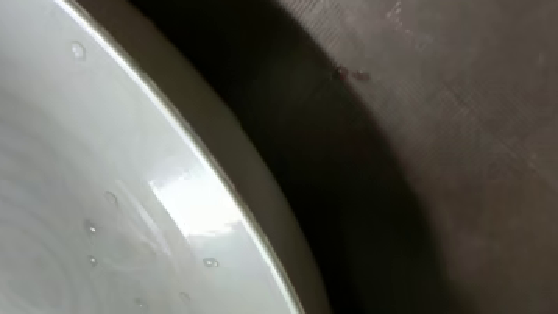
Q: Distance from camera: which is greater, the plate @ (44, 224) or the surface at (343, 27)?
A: the plate @ (44, 224)
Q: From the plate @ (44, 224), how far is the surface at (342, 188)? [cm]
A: 7.8 centimetres
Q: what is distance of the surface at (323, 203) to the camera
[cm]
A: 8.7 centimetres
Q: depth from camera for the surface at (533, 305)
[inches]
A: 3.0 inches
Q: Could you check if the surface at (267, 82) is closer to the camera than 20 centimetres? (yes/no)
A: yes
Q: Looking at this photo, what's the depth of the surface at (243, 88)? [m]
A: 0.085 metres
